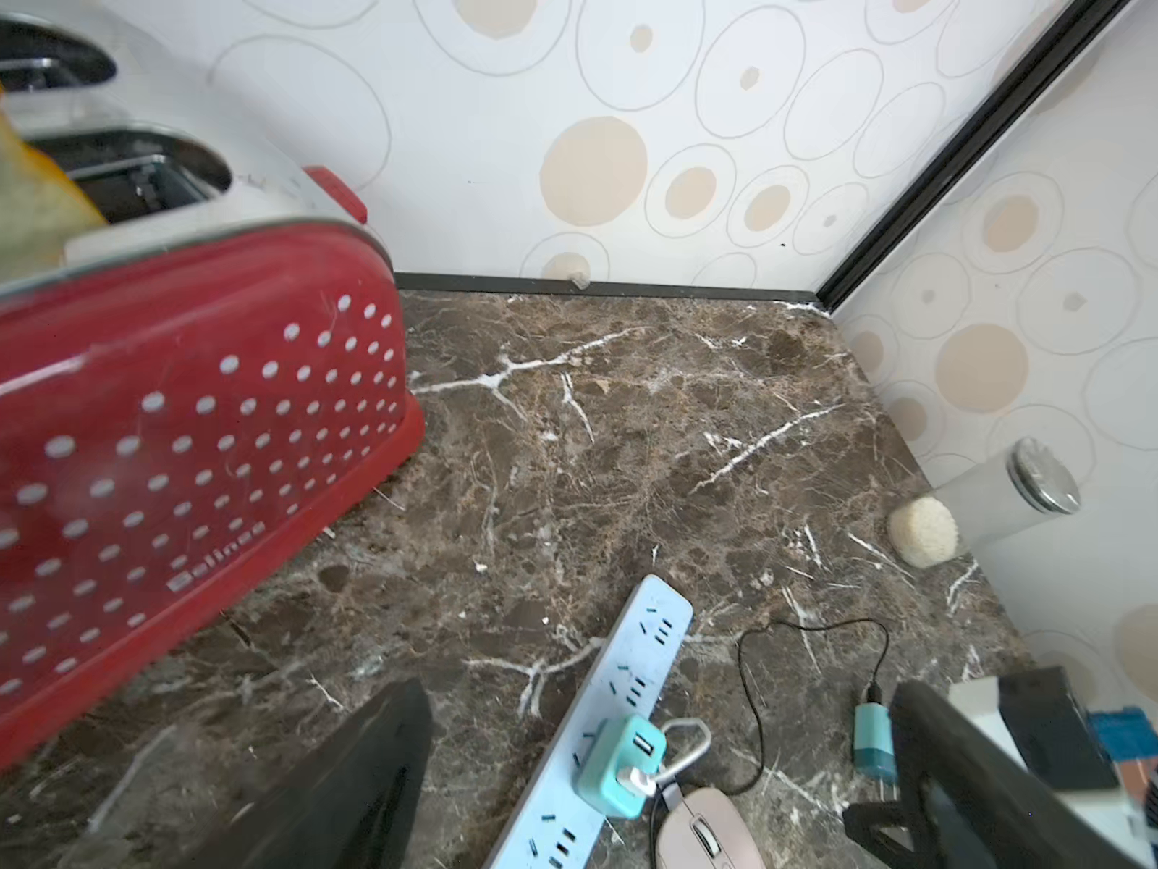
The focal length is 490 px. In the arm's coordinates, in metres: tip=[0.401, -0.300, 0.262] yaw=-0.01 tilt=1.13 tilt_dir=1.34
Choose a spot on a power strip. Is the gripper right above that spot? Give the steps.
Power strip: pixel (551, 834)
Going straight down, the gripper lands at: (469, 770)
Error right in the image ≈ 0.044 m
Error up in the image ≈ -0.027 m
Image right, in the arm's axes = (cos(yaw), sin(yaw)) = (cos(-0.01), sin(-0.01)) = (1.000, -0.010)
Image up, in the arm's axes = (-sin(yaw), cos(yaw)) = (0.010, 1.000)
Move = error right × image right + error up × image up = 0.044 × (1.000, -0.010) + (-0.027) × (0.010, 1.000) = (0.044, -0.027) m
Goal = tip + move = (0.401, -0.300) + (0.044, -0.027) = (0.445, -0.327) m
Distance to move = √(0.044² + (-0.027)²) = 0.052 m
Lined up (within 0.02 m)? 0.052 ≥ 0.02, so no
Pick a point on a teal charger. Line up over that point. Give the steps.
Teal charger: pixel (627, 744)
Going straight down, the gripper lands at: (469, 770)
Error right in the image ≈ 0.068 m
Error up in the image ≈ 0.010 m
Image right, in the arm's axes = (cos(yaw), sin(yaw)) = (cos(-0.01), sin(-0.01)) = (1.000, -0.010)
Image up, in the arm's axes = (-sin(yaw), cos(yaw)) = (0.010, 1.000)
Move = error right × image right + error up × image up = 0.068 × (1.000, -0.010) + 0.010 × (0.010, 1.000) = (0.068, 0.009) m
Goal = tip + move = (0.401, -0.300) + (0.068, 0.009) = (0.469, -0.291) m
Distance to move = √(0.068² + 0.009²) = 0.069 m
Lined up already (within 0.02 m)? 0.069 ≥ 0.02, so no
